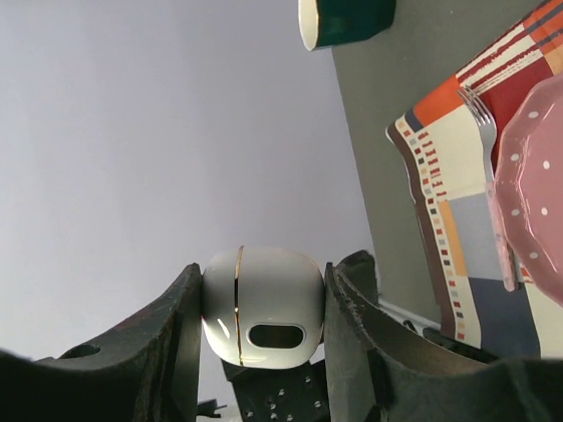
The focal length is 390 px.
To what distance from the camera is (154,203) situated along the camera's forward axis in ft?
2.446

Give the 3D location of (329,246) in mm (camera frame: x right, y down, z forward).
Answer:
(98, 72, 799)

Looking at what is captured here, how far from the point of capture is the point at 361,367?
0.277ft

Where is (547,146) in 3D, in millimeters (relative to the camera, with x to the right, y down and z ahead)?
(219, -53, 324)

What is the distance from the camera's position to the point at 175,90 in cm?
76.1

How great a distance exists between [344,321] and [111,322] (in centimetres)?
72.9

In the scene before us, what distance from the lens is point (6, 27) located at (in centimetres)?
71.4

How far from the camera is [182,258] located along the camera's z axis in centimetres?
75.0

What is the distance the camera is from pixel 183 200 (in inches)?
29.72

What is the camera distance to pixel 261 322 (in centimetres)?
13.8

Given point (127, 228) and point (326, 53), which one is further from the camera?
point (326, 53)

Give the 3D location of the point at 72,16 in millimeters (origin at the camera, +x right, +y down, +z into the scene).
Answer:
(-391, -364, 735)

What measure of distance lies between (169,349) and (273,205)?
0.700m

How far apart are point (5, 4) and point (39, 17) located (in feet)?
0.195

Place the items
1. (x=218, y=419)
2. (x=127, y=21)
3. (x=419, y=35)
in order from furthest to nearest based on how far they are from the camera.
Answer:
(x=127, y=21)
(x=419, y=35)
(x=218, y=419)

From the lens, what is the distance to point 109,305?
72.5 cm

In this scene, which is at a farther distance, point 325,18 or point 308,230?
point 308,230

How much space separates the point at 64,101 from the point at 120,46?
148 millimetres

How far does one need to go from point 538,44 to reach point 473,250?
0.233 metres

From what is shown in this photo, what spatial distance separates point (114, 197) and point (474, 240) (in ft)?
1.992

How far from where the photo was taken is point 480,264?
0.455m

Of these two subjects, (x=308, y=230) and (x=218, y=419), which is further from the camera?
(x=308, y=230)

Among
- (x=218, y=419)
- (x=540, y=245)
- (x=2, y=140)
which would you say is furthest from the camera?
(x=2, y=140)
